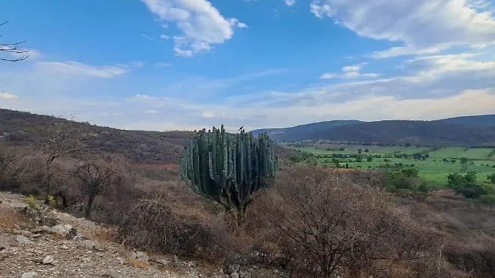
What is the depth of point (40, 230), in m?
7.22
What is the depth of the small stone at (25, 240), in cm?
648.0
